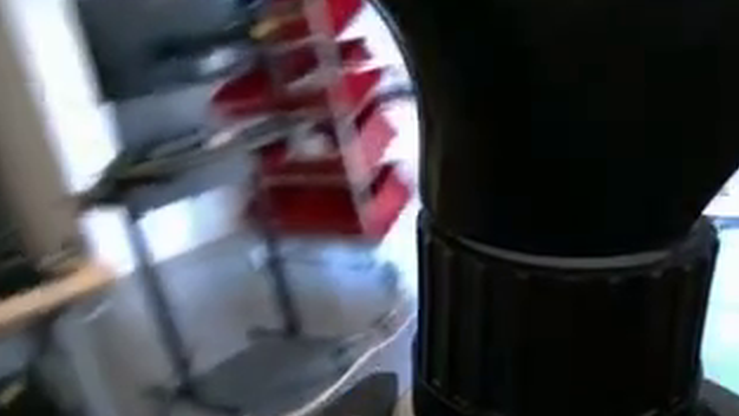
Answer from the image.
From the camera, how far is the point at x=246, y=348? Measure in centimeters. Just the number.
317.1
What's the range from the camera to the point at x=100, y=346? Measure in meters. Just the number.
2.762
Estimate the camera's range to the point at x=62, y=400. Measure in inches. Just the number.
88.5
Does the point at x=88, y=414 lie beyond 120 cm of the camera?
yes
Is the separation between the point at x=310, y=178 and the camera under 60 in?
no
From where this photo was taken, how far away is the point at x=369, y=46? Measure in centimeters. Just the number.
357.1
